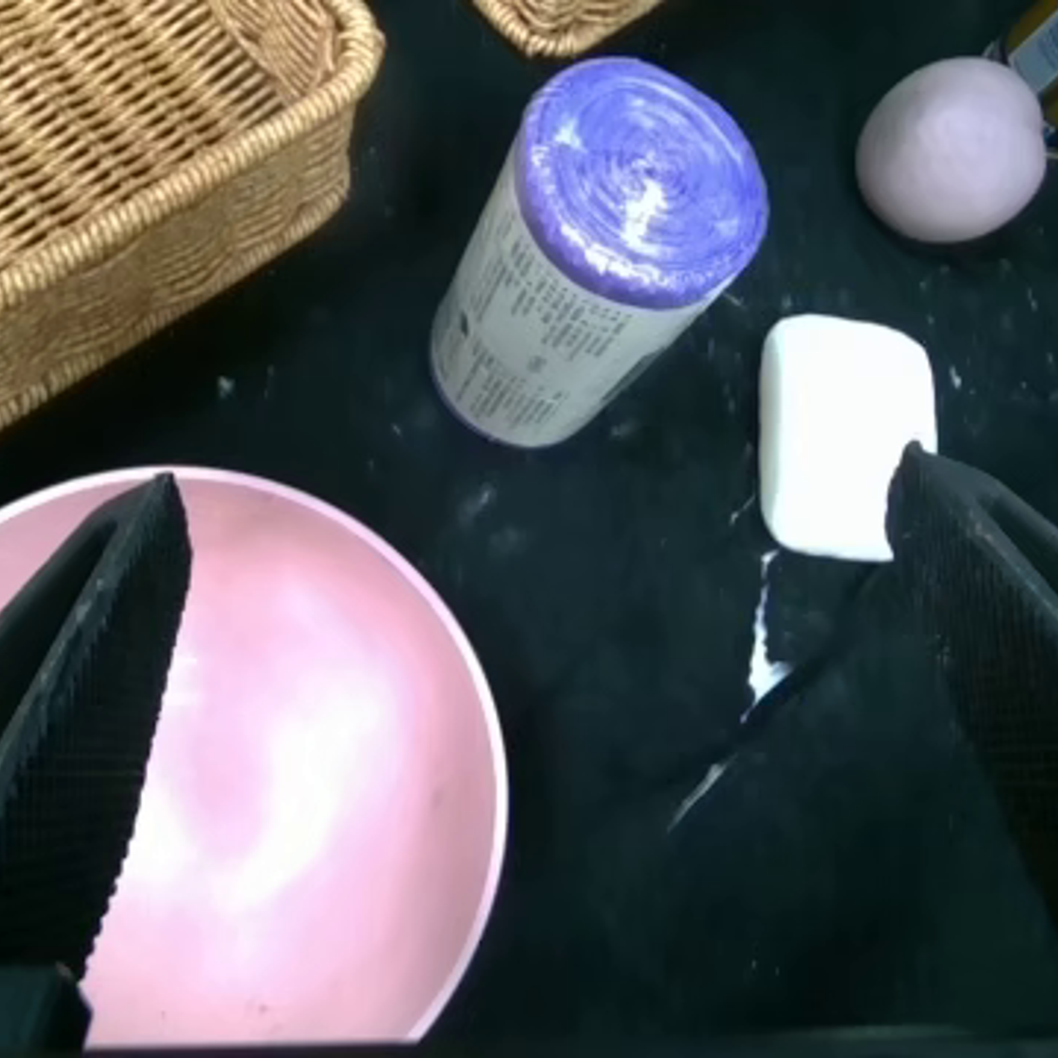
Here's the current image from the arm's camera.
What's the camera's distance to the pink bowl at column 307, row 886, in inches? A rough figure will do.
It's about 10 in away.

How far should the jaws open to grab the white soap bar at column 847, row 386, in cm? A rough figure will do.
6 cm

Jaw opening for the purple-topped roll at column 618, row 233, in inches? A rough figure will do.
Best guess: 2 in.

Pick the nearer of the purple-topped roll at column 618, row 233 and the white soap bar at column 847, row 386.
That's the purple-topped roll.

